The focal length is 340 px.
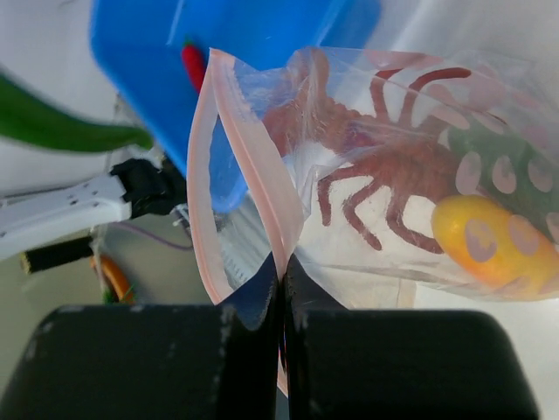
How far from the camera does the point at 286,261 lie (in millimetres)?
121

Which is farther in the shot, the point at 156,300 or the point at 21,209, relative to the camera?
the point at 156,300

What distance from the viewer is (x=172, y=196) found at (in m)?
0.561

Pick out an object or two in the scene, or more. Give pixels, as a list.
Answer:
- pale pink zipper strip (254, 162)

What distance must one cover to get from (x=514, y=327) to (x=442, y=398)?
422mm

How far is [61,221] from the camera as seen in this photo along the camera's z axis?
459mm

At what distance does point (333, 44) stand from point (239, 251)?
385 millimetres

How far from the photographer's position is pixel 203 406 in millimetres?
28

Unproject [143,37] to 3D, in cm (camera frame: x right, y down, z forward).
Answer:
(-22.5, -28.5, 57.8)

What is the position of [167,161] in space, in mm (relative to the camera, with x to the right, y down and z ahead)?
(-184, -74, 576)

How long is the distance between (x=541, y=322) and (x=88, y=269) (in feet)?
3.627

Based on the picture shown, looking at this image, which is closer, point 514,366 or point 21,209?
point 514,366

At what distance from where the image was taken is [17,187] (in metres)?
0.748

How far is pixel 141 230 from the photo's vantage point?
806 mm

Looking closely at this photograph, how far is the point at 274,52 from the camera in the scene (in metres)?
0.472

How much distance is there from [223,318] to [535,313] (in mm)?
421

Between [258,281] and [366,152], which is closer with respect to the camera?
[258,281]

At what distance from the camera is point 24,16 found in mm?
563
